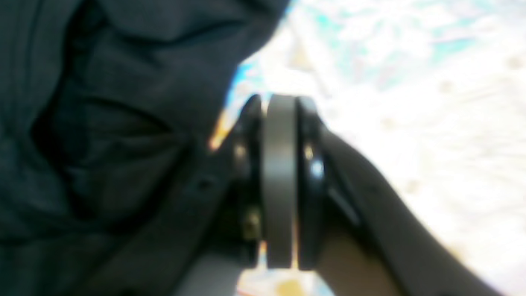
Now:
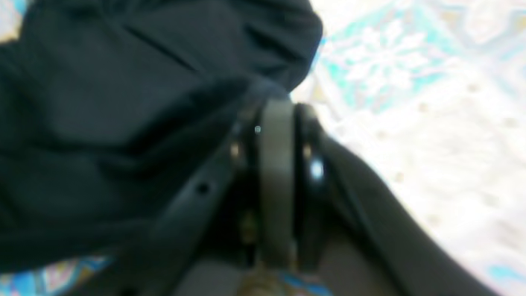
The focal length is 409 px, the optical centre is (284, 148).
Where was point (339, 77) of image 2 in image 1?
[330, 35]
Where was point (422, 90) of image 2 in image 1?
[445, 61]
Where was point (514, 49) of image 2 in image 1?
out of view
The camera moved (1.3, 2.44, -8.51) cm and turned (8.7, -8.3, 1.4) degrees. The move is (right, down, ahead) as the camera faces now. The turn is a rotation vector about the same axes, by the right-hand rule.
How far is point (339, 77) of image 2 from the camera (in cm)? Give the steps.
In image 1: (330, 35)
Lens distortion: small
Corrected for the turn = (330, 35) rotated by (-8.7, 8.3, -1.4) degrees = (387, 96)
Disparity in x = 387 − 339 = 48 px
Pixels from centre = 387 − 284 = 103 px
Depth = (focal length × move right − pixels from centre × move ahead) / disparity = (409 × 1.3 − 103 × (-8.51)) / 48 = (531.7 − (-876.53)) / 48 = 1408.23 / 48 = 29.3 cm
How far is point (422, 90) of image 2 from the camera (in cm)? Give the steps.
In image 1: (445, 61)
Lens distortion: small
Corrected for the turn = (445, 61) rotated by (-8.7, 8.3, -1.4) degrees = (512, 116)
Disparity in x = 512 − 422 = 90 px
Pixels from centre = 512 − 284 = 228 px
Depth = (focal length × move right − pixels from centre × move ahead) / disparity = (409 × 1.3 − 228 × (-8.51)) / 90 = (531.7 − (-1940.28)) / 90 = 2471.98 / 90 = 27.5 cm
